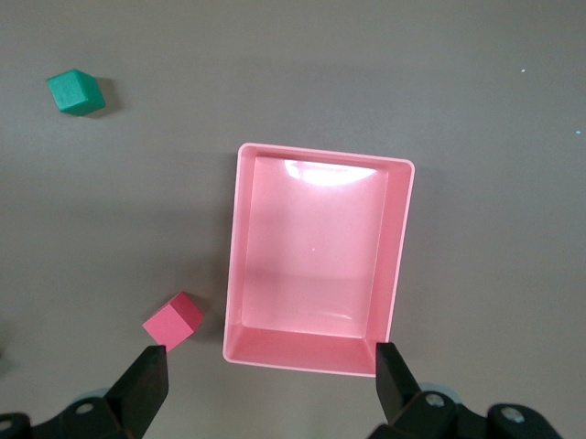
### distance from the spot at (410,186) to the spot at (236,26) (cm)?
Approximately 36.3 centimetres.

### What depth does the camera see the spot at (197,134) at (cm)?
Somewhere near 57.5 centimetres.

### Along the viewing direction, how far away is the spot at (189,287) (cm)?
It's 61.3 centimetres away.

